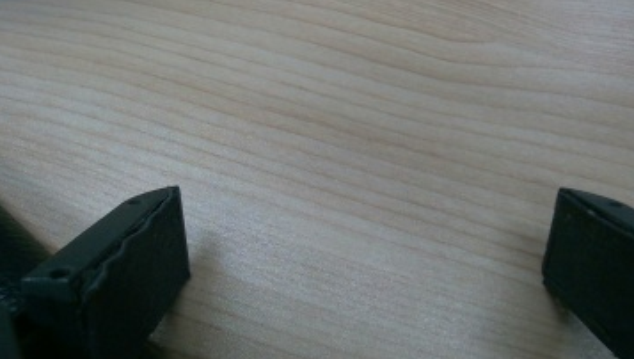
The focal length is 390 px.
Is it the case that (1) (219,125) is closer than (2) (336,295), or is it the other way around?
(2) (336,295)

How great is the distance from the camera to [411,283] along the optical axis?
3.69 inches

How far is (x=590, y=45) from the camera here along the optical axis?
0.127 meters

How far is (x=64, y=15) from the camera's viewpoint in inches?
5.62

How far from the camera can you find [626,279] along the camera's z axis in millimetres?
63

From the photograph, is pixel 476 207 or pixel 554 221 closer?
pixel 554 221

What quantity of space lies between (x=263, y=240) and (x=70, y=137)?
6.9 cm

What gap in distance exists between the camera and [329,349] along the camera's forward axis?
8.8 centimetres

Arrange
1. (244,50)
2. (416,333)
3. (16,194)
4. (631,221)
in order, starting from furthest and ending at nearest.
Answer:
1. (244,50)
2. (16,194)
3. (416,333)
4. (631,221)

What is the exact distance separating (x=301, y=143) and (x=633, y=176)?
9.4 cm

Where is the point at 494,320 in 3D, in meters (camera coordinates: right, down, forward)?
(0.042, 0.033, 0.089)

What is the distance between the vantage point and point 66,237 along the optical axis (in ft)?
0.336

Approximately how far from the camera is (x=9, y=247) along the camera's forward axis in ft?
0.277

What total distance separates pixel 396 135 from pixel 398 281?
4.3cm

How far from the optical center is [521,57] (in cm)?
12.6

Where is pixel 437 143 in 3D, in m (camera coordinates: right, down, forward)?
(0.035, -0.011, 0.112)

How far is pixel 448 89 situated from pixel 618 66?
58 millimetres

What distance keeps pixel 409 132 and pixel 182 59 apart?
79 mm

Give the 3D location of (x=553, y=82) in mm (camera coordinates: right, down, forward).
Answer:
(76, -31, 120)

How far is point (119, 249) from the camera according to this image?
64 millimetres

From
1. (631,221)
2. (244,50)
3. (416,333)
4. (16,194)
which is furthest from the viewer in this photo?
(244,50)

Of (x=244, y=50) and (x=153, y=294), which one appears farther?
(x=244, y=50)

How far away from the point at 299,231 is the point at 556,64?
101 millimetres
